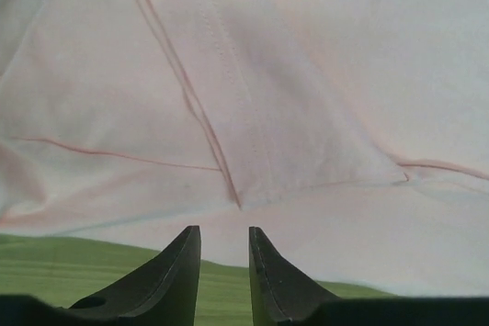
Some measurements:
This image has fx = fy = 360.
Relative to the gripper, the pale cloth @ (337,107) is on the right.
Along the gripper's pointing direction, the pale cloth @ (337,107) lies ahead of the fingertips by 7.9 centimetres.
